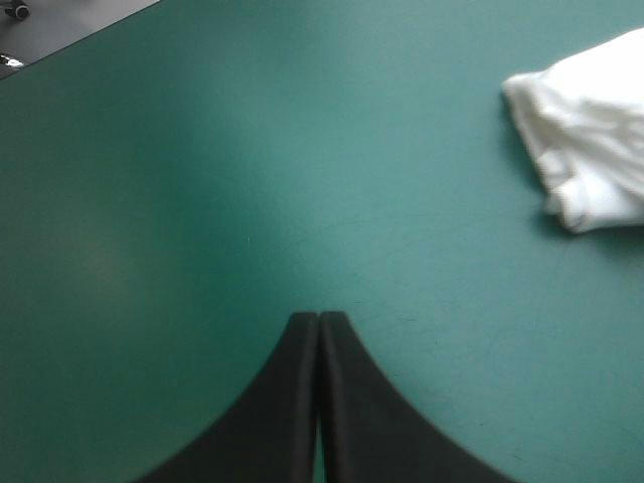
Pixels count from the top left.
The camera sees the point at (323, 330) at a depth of ten centimetres.
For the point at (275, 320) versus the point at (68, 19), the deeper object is the point at (68, 19).
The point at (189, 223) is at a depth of forty-six centimetres.
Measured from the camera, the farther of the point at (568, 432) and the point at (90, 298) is the point at (90, 298).
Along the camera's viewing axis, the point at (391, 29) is fifty centimetres out.
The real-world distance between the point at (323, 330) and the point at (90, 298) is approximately forty-one centimetres.
